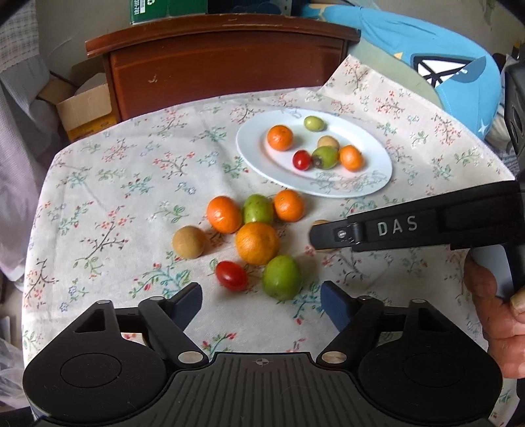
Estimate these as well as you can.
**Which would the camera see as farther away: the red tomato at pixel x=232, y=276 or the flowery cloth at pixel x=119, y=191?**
flowery cloth

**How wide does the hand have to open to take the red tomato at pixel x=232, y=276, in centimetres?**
1.8

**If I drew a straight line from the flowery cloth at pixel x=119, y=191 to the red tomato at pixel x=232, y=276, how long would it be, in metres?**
0.173

